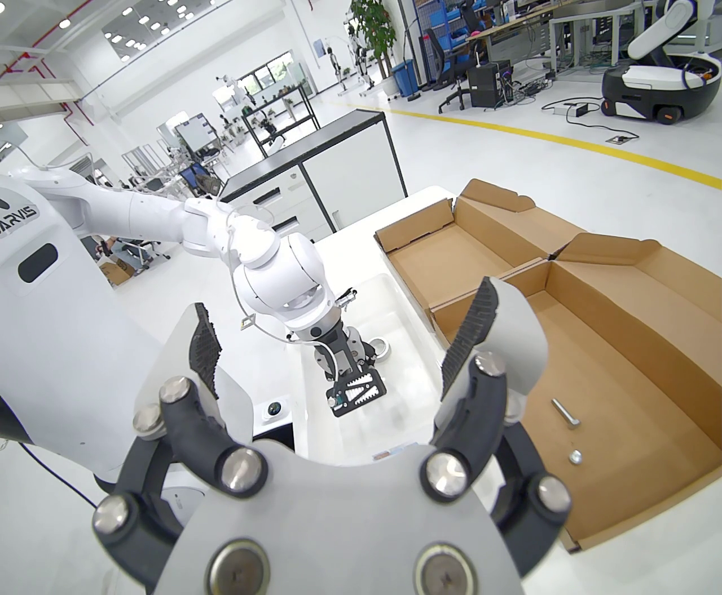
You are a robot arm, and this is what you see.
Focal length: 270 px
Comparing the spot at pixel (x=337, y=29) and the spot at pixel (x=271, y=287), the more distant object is the spot at pixel (x=337, y=29).
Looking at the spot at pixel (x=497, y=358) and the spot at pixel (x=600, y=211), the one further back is the spot at pixel (x=600, y=211).
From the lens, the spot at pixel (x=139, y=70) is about 4.78 m away.
